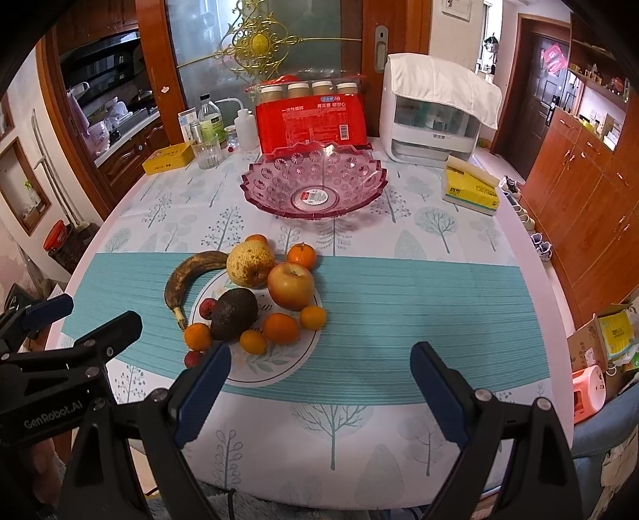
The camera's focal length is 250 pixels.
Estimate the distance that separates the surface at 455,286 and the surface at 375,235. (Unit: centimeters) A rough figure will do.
17

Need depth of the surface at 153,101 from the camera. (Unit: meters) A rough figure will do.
1.31

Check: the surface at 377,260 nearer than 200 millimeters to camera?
no

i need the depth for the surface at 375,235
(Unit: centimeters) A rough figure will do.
42

